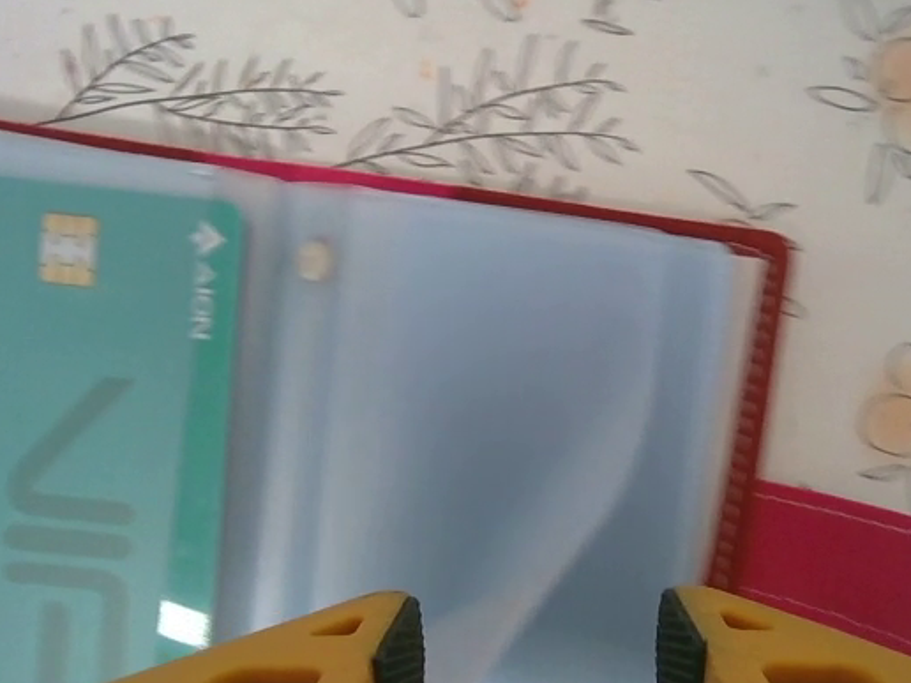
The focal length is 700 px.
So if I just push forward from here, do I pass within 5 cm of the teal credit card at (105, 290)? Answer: no
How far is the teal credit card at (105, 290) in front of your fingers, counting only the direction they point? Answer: Something like 1.4 in.
